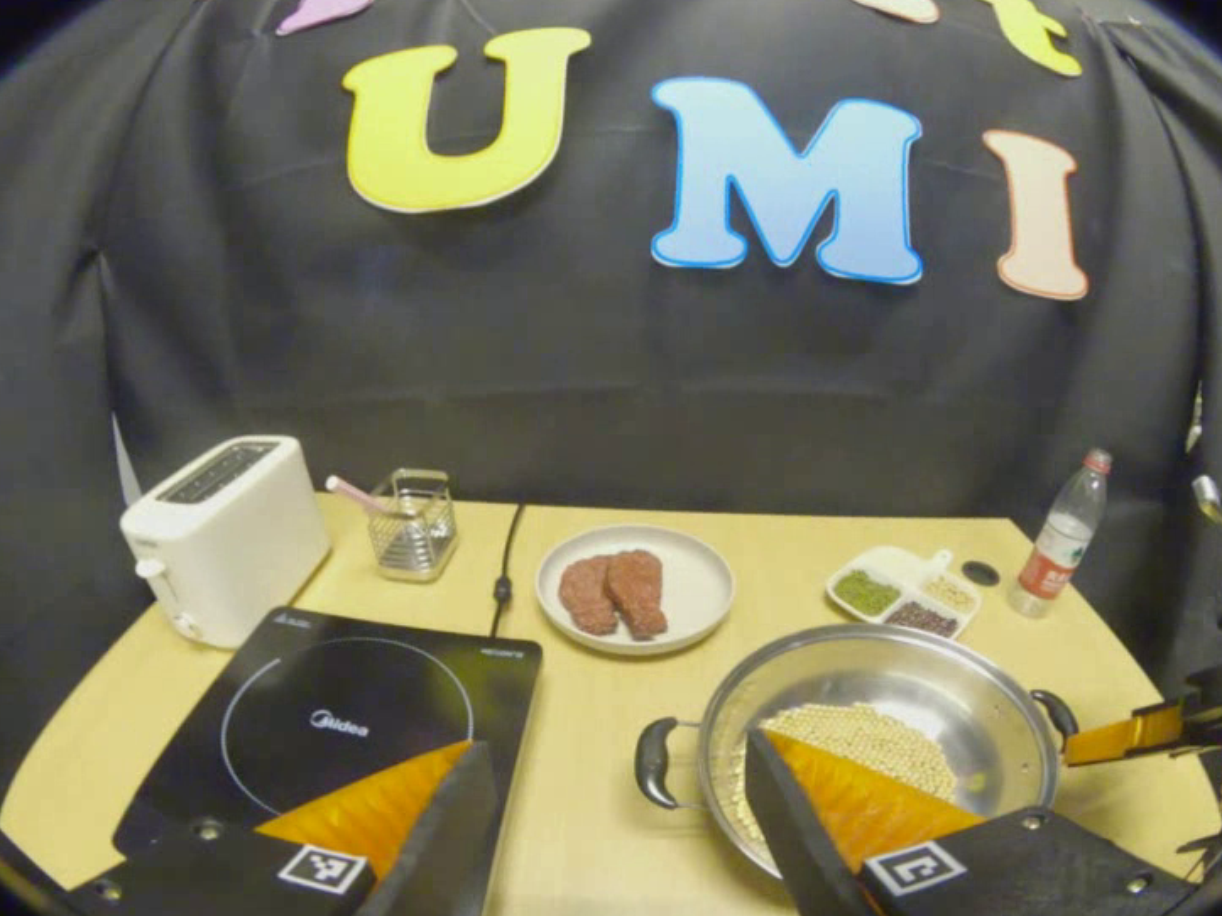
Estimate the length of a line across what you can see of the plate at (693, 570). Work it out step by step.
Physical size: about 21.9 cm
Edges: (536, 589), (732, 589)
Apparent size = 732 - 536 = 196 px
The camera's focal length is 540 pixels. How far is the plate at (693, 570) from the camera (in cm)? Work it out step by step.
Distance = focal length * physical size / apparent size = 540 * 21.9 / 196 = 60.3 cm
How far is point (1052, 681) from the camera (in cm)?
42.2
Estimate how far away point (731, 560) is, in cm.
67.5
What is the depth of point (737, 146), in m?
0.545
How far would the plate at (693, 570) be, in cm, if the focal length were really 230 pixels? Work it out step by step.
Distance = focal length * physical size / apparent size = 230 * 21.9 / 196 = 25.7 cm
